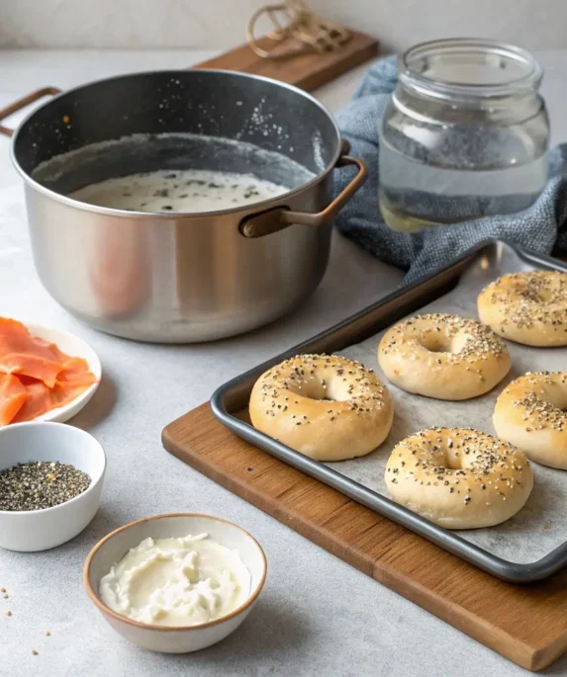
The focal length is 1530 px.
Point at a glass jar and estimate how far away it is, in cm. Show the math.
Position in the image: (462, 133)
Endpoints: (415, 230), (506, 44)
Apparent size = √((506 − 415)² + (230 − 44)²) = 207 px
Actual size ≈ 18.9 cm
Depth = focal length × actual size ÷ apparent size = 1530 × 18.9 ÷ 207 = 139.7 cm
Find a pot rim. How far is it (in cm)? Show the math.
Position in the image: (179, 213)
Endpoints: (13, 163), (339, 142)
Apparent size = √((339 − 13)² + (163 − 142)²) = 327 px
Actual size ≈ 25.2 cm
Depth = focal length × actual size ÷ apparent size = 1530 × 25.2 ÷ 327 = 117.9 cm
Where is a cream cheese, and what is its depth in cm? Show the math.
Position in the image: (176, 581)
Endpoints: (99, 587), (249, 575)
Apparent size = √((249 − 99)² + (587 − 575)²) = 150 px
Actual size ≈ 9.7 cm
Depth = focal length × actual size ÷ apparent size = 1530 × 9.7 ÷ 150 = 98.9 cm
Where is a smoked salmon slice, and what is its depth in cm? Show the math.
Position in the image: (55, 393)
Endpoints: (12, 419), (88, 370)
Apparent size = √((88 − 12)² + (419 − 370)²) = 90 px
Actual size ≈ 7.1 cm
Depth = focal length × actual size ÷ apparent size = 1530 × 7.1 ÷ 90 = 120.7 cm
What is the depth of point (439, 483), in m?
1.067
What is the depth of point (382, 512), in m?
1.066
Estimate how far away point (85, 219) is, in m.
1.186
